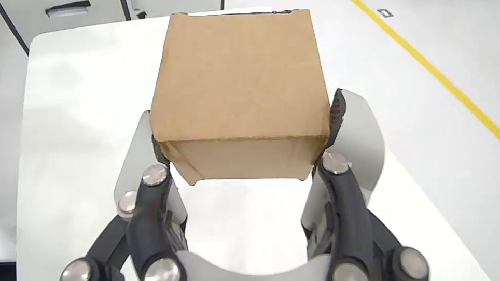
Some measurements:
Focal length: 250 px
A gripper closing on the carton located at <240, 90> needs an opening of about 0.073 metres.
